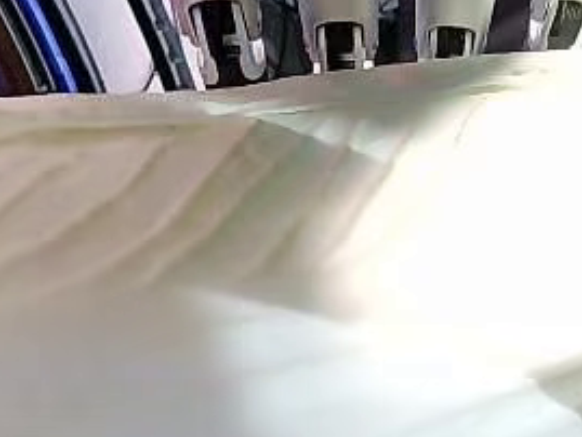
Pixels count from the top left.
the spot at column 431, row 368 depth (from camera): 11.0cm.
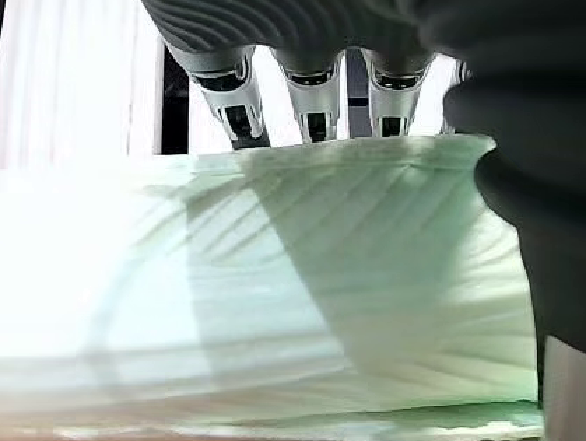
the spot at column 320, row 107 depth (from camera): 13.8cm.
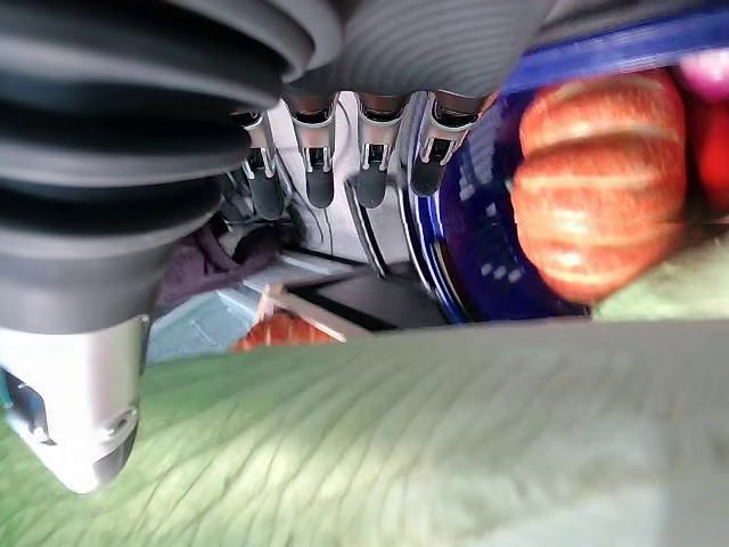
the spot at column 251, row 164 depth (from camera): 14.2cm.
